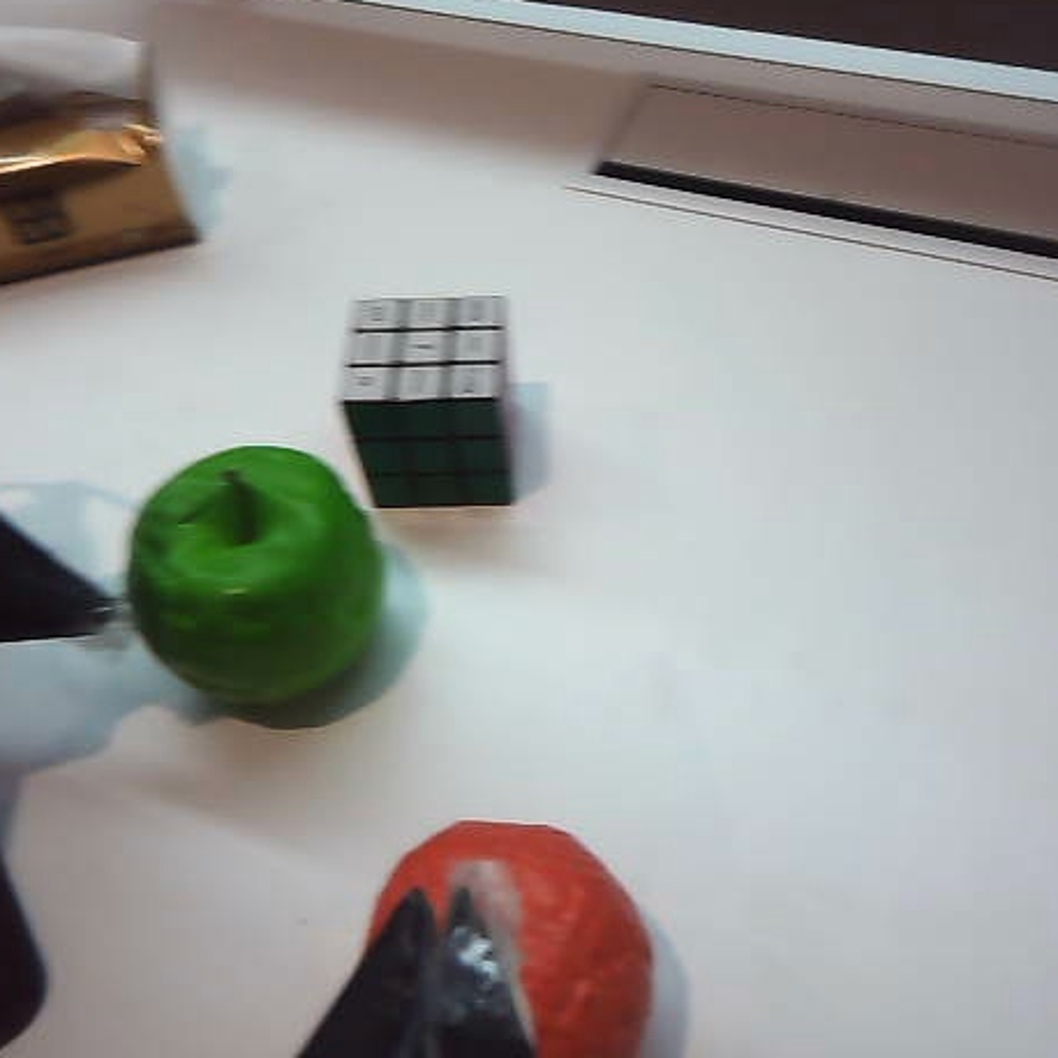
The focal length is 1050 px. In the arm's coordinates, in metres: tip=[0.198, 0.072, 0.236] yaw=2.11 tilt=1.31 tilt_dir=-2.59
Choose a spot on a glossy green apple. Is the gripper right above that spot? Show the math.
Glossy green apple: at (250, 571)
Spot straight below the gripper: below the image
Gap right in the image ~ -0.089 m
Gap up in the image ~ 0.157 m
Image right, in the arm's axes = (cos(yaw), sin(yaw)) = (cos(2.11), sin(2.11)) = (-0.513, 0.858)
Image up, in the arm's axes = (-sin(yaw), cos(yaw)) = (-0.858, -0.513)
Move = gap right * image right + gap up * image up = -0.089 * (-0.513, 0.858) + 0.157 * (-0.858, -0.513) = (-0.089, -0.157) m
Goal = tip + move = (0.198, 0.072) + (-0.089, -0.157) = (0.109, -0.085) m
Length of the move = sqrt((-0.089)**2 + (-0.157)**2) = 0.180 m
Lined up (within 0.02 m)? 0.180 >= 0.02, so no
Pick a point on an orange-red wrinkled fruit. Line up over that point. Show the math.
Orange-red wrinkled fruit: at (553, 943)
Spot straight below the gripper: below the image
Gap right in the image ~ 0.001 m
Gap up in the image ~ 0.052 m
Image right, in the arm's axes = (cos(yaw), sin(yaw)) = (cos(2.11), sin(2.11)) = (-0.513, 0.858)
Image up, in the arm's axes = (-sin(yaw), cos(yaw)) = (-0.858, -0.513)
Move = gap right * image right + gap up * image up = 0.001 * (-0.513, 0.858) + 0.052 * (-0.858, -0.513) = (-0.045, -0.026) m
Goal = tip + move = (0.198, 0.072) + (-0.045, -0.026) = (0.153, 0.046) m
Length of the move = sqrt((-0.045)**2 + (-0.026)**2) = 0.052 m
Lined up before moving (within 0.02 m)? 0.052 >= 0.02, so no
